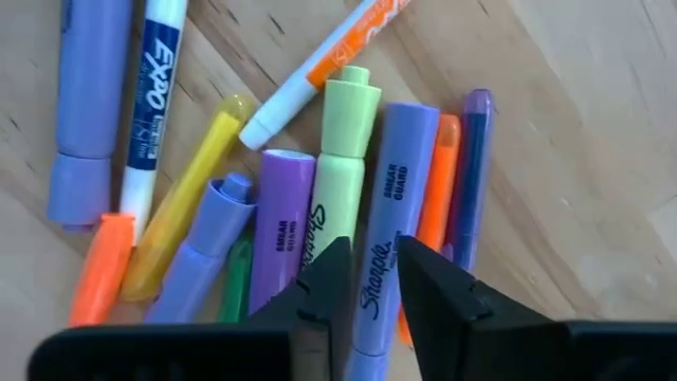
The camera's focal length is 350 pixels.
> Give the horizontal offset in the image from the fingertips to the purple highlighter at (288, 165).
left by 2.9 centimeters
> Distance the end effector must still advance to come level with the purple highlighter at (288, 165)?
1.1 centimeters
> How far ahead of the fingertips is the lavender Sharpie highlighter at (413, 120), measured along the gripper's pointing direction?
1.5 centimeters
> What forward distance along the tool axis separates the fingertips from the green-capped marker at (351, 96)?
1.6 centimeters
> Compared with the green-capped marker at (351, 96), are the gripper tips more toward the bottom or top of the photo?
bottom
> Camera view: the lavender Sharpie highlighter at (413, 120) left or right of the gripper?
right
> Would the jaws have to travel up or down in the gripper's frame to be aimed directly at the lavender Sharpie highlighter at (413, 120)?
up
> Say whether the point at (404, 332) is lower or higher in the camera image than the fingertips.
lower
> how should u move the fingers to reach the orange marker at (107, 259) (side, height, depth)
left by 9.1 centimeters, down by 0.7 centimeters and forward by 0.4 centimeters
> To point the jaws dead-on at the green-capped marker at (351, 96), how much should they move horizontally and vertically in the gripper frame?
left by 0.8 centimeters and up by 4.5 centimeters
